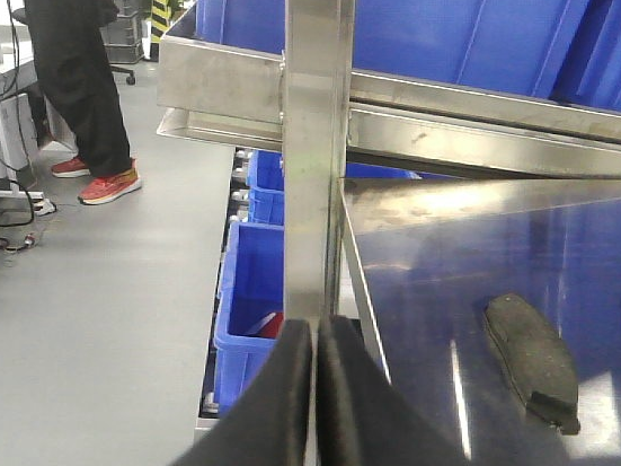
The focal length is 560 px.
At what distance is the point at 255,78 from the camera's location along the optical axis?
0.573 meters

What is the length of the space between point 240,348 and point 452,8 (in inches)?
20.26

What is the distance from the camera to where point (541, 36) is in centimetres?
66.3

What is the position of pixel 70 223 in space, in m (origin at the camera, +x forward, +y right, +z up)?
(2.059, -0.883, 0.034)

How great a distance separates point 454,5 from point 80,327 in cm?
132.7

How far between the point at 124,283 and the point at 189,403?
22.11 inches

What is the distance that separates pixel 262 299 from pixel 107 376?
0.531 m

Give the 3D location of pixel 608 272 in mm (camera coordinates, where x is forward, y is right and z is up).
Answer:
(432, 230, -30)

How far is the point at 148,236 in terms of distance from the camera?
79.19 inches

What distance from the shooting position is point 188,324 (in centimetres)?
159.2

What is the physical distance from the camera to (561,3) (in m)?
0.643

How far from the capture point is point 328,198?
0.592m

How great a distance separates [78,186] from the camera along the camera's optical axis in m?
2.329

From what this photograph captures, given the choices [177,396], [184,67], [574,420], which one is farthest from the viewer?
[177,396]

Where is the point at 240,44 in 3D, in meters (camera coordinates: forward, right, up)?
(0.630, -0.080, 0.216)

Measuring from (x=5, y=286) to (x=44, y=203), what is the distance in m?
0.504

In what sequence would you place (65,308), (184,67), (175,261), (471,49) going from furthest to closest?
(175,261) → (65,308) → (471,49) → (184,67)

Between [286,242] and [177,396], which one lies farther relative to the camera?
[177,396]

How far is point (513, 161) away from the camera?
61.9 centimetres

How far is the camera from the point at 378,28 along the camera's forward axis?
0.643 m

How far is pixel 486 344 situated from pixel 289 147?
0.294m

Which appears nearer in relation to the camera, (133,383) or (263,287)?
(263,287)

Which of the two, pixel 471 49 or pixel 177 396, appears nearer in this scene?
pixel 471 49
